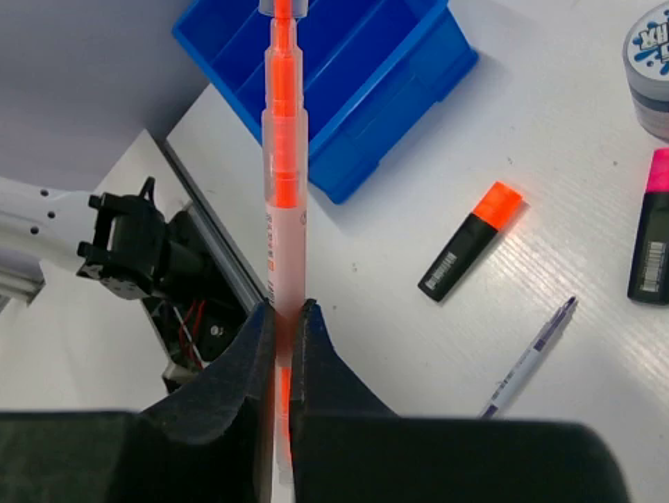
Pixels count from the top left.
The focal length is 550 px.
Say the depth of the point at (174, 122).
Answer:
Its depth is about 79.8 centimetres.
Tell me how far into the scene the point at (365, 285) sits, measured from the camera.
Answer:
48.6 centimetres.
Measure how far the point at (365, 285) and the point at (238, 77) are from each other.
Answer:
Looks like 33.4 centimetres.
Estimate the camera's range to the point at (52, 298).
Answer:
Approximately 77.5 centimetres.
